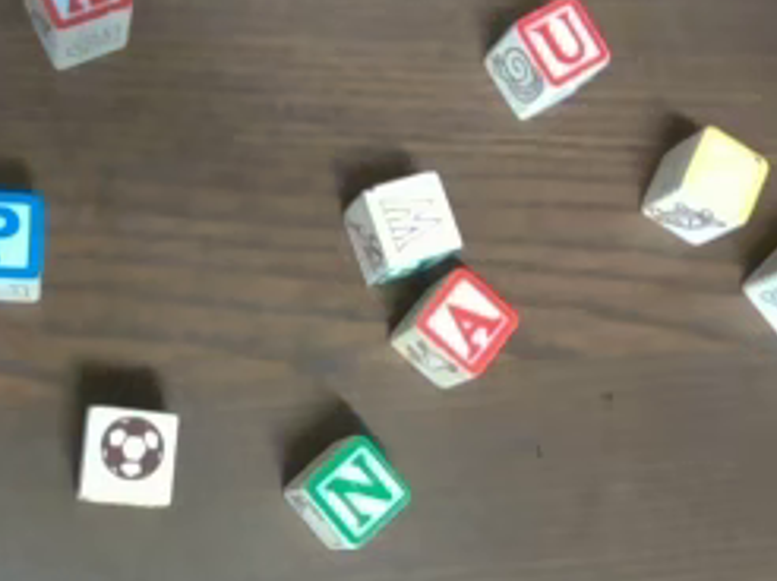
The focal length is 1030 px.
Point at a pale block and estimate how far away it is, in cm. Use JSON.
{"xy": [131, 437], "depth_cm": 34.0}
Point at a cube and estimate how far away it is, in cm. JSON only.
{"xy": [554, 55], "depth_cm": 38.9}
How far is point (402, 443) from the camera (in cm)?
39.0
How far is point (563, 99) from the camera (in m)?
0.42
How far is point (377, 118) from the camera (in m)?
0.41
